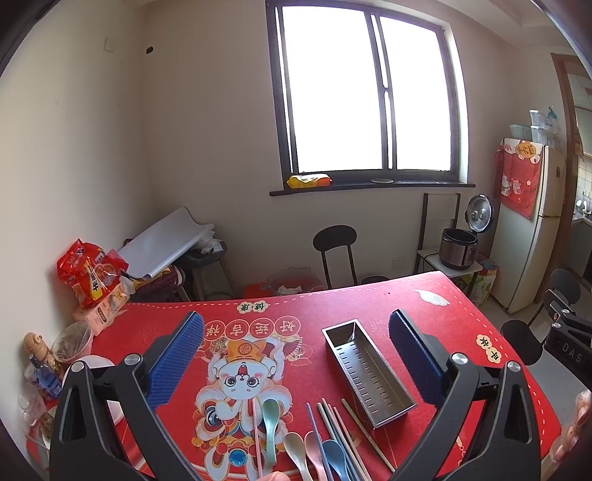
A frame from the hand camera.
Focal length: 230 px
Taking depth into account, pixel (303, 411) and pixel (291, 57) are 1.66 m apart.
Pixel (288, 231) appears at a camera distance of 1.41 m.
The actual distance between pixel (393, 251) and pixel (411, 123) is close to 0.96 m.
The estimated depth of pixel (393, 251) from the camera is 1.54 m.
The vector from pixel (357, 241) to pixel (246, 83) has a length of 1.22 m.
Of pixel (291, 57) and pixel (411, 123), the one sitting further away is pixel (411, 123).
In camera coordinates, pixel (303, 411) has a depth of 0.37 m.
